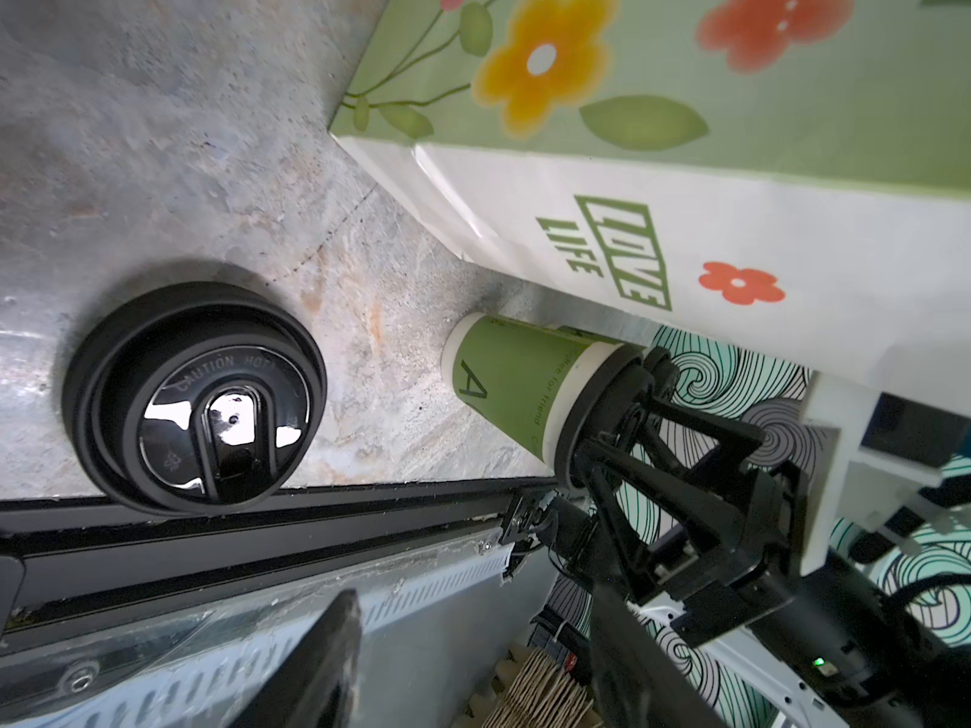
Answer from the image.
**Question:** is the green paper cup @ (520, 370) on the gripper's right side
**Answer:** yes

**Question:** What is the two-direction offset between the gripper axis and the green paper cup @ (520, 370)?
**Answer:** In the end effector's frame, pointing the fingers straight at the green paper cup @ (520, 370) calls for a shift of 2.6 centimetres right and 2.4 centimetres down.

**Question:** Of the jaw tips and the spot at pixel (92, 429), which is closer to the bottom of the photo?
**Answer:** The jaw tips are nearer the bottom of the photo than the spot at pixel (92, 429).

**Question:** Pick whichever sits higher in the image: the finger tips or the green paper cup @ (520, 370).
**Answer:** The green paper cup @ (520, 370) is higher in the image.

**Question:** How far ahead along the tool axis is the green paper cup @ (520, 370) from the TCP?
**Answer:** The axial distance from the jaws to the green paper cup @ (520, 370) is 16.1 centimetres.

